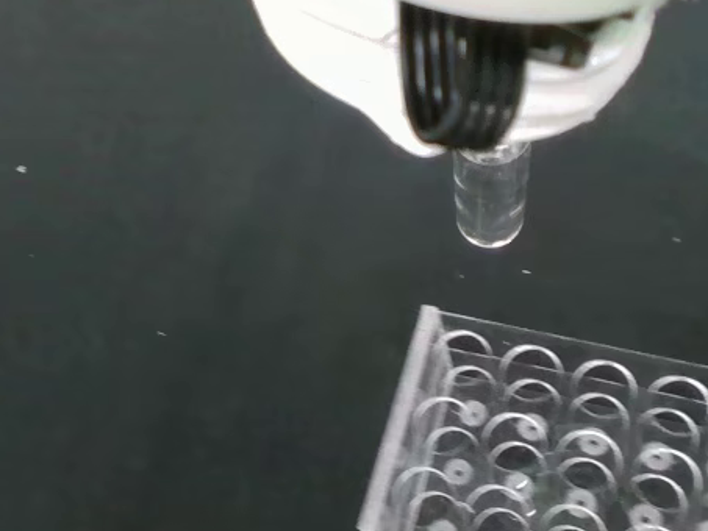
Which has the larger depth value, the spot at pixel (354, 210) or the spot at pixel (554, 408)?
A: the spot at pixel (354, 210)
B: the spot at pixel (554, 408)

A

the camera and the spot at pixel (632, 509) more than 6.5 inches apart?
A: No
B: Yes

B

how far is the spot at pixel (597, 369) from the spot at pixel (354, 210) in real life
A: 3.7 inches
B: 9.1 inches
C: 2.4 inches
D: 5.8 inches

D

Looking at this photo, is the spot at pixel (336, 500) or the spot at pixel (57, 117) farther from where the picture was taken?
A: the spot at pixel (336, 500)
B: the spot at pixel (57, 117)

B

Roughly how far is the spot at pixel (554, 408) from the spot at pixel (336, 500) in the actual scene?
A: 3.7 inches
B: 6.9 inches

A

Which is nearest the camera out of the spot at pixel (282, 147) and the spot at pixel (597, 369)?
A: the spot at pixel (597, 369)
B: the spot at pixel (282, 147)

A

